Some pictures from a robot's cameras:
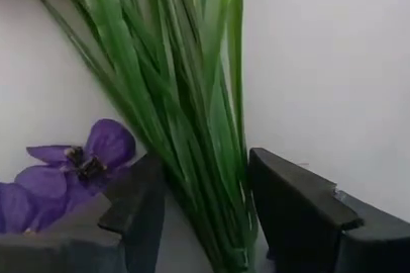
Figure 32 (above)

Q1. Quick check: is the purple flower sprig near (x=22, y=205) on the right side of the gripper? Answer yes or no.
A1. no

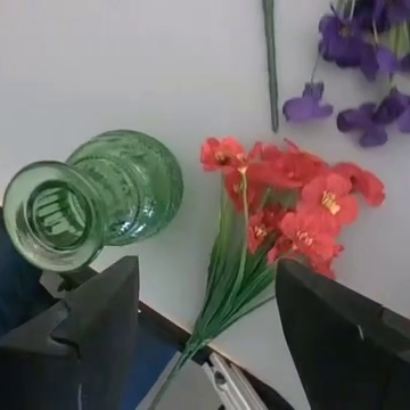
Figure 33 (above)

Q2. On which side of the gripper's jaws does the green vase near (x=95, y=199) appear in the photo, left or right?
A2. left

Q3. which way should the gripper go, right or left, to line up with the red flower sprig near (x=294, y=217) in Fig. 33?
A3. right

